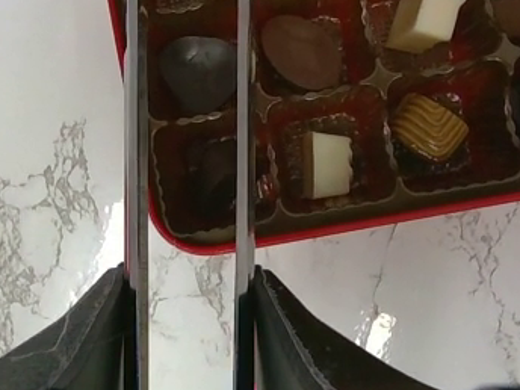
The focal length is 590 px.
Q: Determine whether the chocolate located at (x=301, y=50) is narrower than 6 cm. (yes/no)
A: yes
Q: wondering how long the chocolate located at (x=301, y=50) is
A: 3.6 cm
